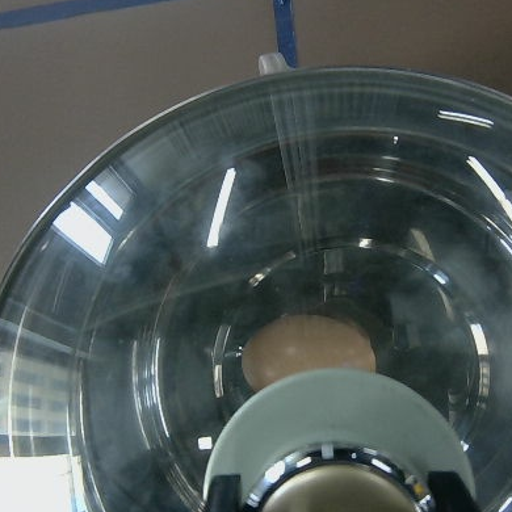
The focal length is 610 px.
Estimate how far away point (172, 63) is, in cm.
33.5
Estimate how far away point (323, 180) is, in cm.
24.8
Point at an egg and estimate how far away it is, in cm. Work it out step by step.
Location: (294, 343)
Edges: (241, 358), (367, 336)
Apparent size = sqrt((367 - 241)^2 + (358 - 336)^2) = 128 px
Physical size: about 6.2 cm
Distance from the camera = focal length * physical size / apparent size = 610 * 6.2 / 128 = 29.5 cm
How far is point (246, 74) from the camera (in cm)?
33.3
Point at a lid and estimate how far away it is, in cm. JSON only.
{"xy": [411, 217], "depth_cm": 26.4}
